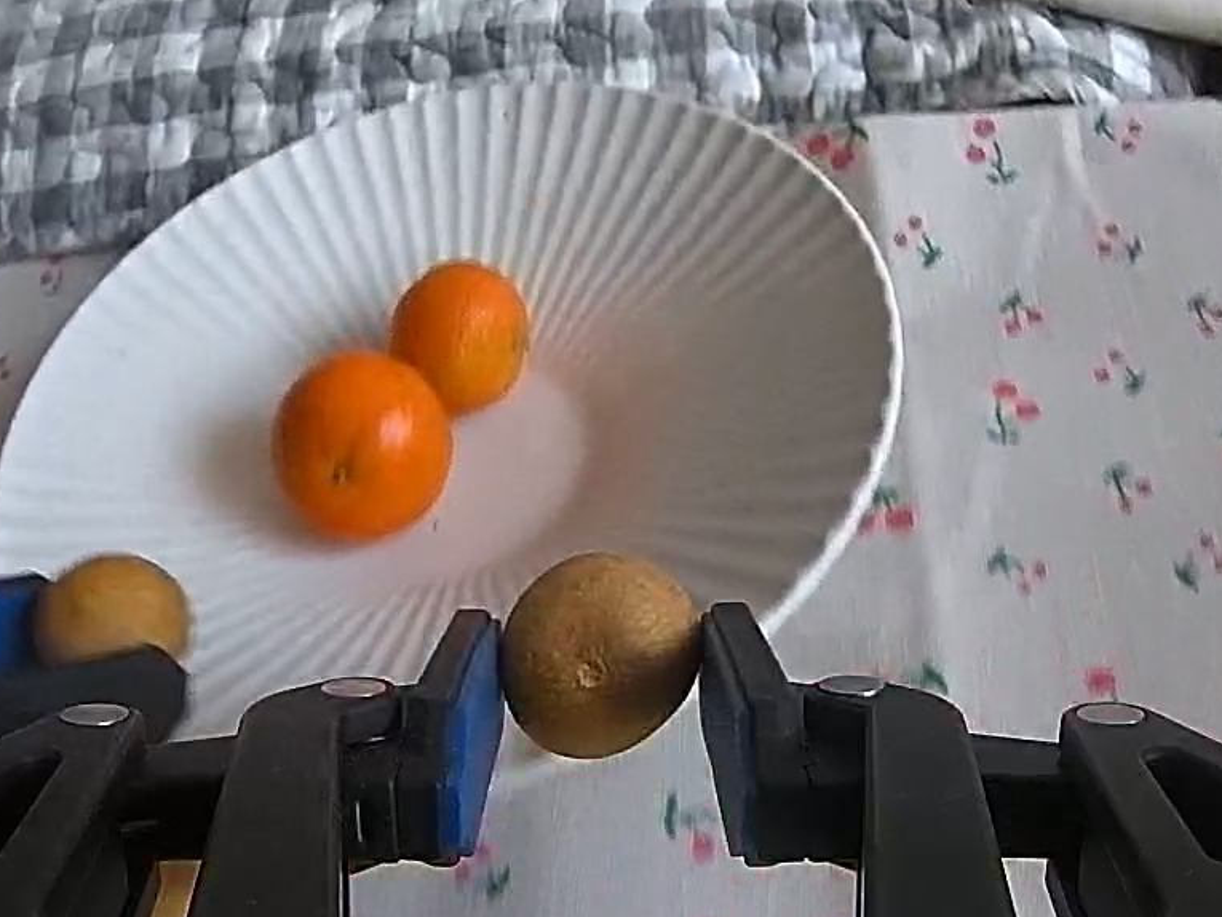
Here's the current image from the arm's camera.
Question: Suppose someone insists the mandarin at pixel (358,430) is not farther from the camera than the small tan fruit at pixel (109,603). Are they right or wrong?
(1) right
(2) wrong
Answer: (2)

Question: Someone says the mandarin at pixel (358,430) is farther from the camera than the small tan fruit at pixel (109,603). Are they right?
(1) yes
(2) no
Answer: (1)

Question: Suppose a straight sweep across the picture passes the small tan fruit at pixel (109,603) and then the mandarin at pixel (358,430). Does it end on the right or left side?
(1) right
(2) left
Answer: (1)

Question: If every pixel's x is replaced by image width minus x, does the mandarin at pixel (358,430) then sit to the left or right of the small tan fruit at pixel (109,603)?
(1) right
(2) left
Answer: (2)

